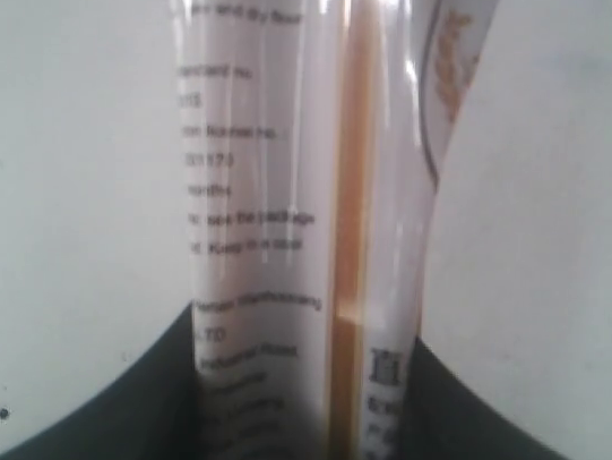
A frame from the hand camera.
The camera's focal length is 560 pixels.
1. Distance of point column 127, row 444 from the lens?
62 millimeters
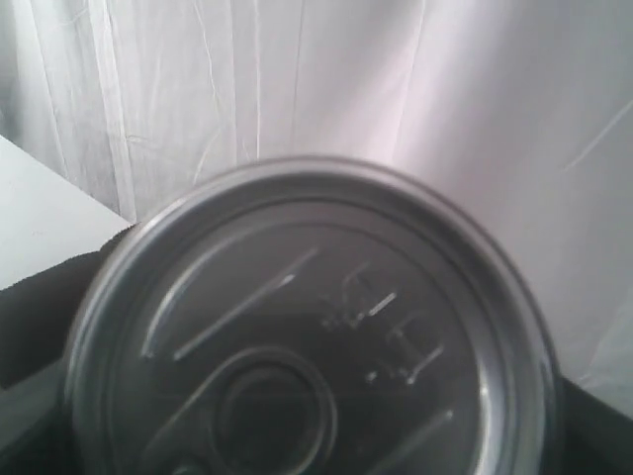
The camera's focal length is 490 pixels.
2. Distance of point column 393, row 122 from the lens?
516 millimeters
